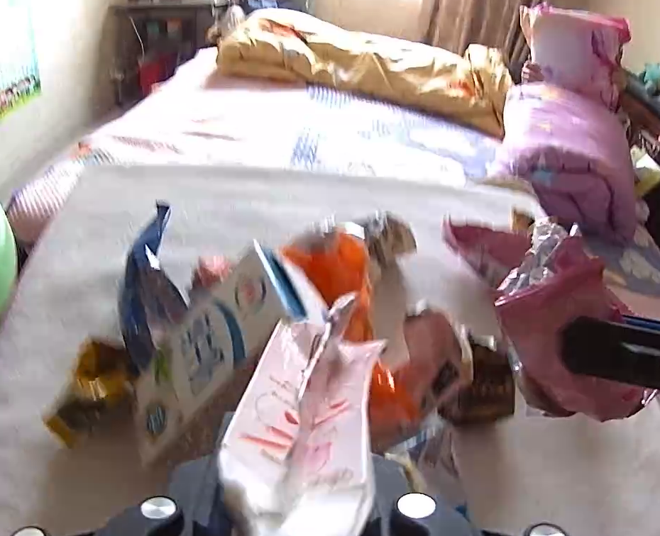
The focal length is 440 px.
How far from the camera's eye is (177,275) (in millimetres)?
284

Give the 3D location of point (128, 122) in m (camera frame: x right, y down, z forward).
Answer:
(-0.610, -0.468, 1.196)

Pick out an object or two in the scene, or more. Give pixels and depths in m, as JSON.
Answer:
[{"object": "yellow quilt", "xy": [364, 60], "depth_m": 1.693}]

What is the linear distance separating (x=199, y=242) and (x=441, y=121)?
4.882 feet

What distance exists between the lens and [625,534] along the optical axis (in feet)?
0.60

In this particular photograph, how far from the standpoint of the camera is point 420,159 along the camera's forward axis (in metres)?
1.27

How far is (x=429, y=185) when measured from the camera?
443 mm

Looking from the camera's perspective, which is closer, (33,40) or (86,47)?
(33,40)

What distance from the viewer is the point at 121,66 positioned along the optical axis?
2.36 meters

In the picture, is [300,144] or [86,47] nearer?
[300,144]

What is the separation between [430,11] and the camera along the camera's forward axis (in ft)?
7.74

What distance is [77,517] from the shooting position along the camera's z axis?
0.502 ft

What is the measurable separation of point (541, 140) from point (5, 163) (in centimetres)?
207.1

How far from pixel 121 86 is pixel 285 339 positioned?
2.90 m

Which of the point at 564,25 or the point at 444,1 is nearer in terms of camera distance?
the point at 564,25

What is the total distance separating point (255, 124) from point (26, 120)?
1.25m

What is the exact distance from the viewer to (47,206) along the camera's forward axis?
0.79 meters

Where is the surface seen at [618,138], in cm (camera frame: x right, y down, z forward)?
(89.8, -42.3, 109.5)
